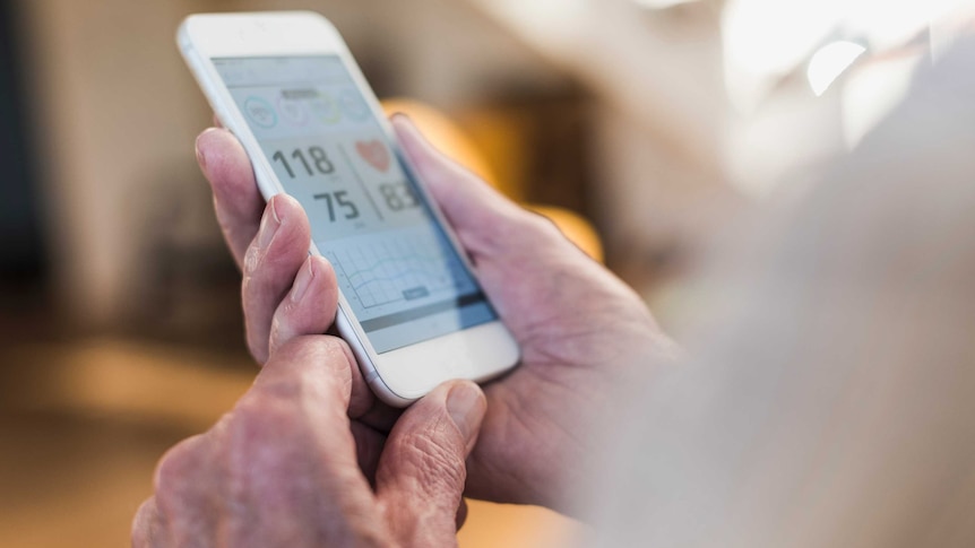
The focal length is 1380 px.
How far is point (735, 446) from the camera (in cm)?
26.6
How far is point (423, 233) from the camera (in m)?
0.45
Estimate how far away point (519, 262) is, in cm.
45.7
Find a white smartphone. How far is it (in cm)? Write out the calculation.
Location: (351, 198)
Edges: (235, 15), (480, 381)
Size in the image = sqrt((480 - 235)**2 + (381 - 15)**2) = 440 px
Real size ~ 13.7 cm
Distance = focal length * real size / size in the image = 1380 * 13.7 / 440 = 43.0 cm
